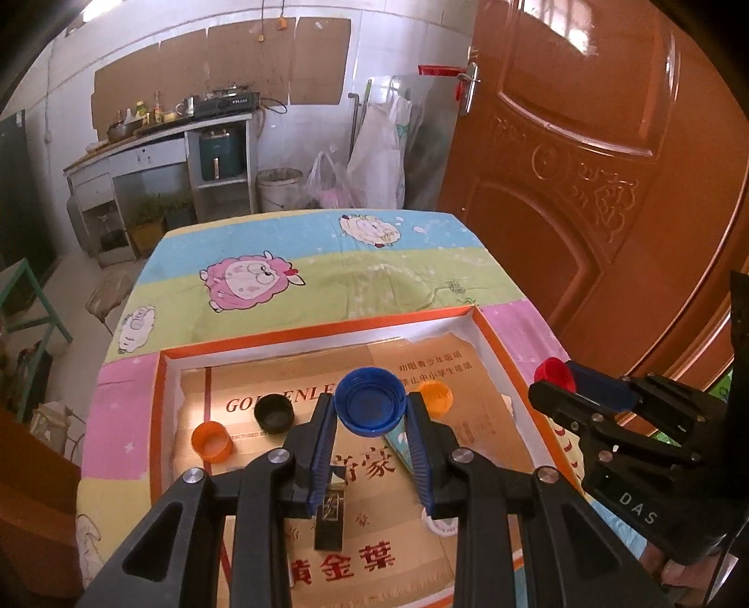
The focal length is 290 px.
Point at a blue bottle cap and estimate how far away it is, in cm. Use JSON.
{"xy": [370, 397], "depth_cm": 12.6}
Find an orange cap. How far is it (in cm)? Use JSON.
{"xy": [211, 442], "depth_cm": 17.6}
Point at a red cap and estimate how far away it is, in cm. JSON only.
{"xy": [552, 370], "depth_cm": 15.0}
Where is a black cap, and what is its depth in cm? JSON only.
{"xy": [274, 412], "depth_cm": 19.8}
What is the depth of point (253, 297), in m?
0.299
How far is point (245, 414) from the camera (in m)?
0.203
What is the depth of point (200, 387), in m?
0.212
